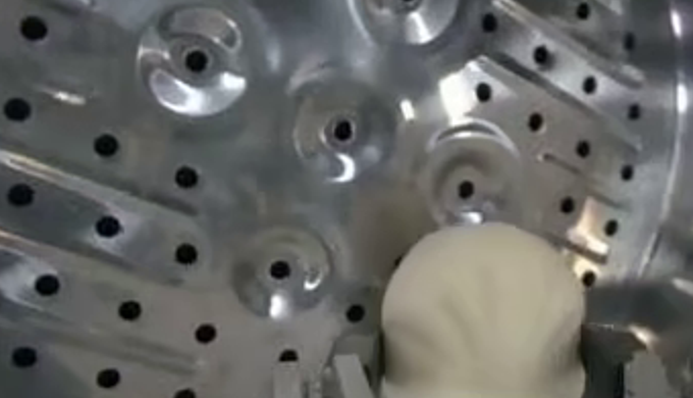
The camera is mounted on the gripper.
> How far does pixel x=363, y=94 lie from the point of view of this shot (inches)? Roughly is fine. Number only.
9
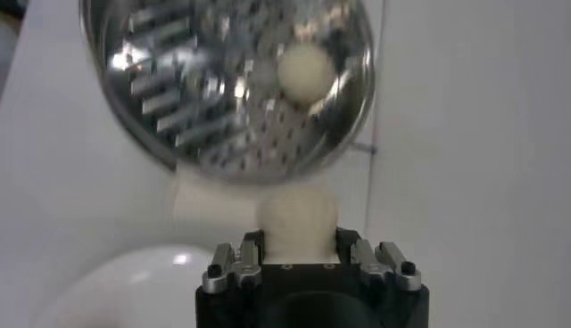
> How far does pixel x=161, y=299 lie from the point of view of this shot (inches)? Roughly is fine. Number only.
17
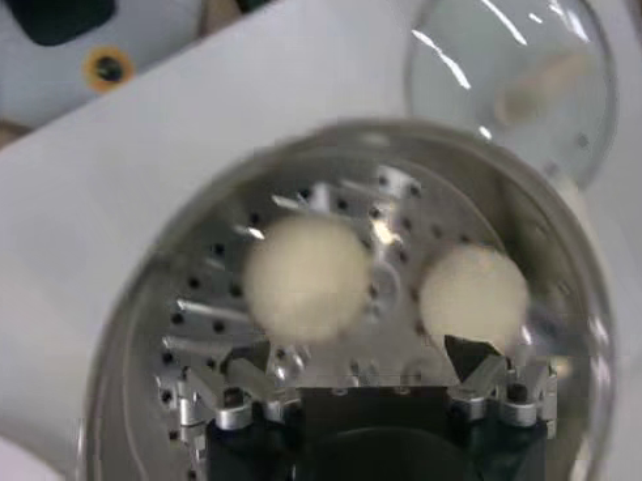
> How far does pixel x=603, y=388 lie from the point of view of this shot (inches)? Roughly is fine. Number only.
10
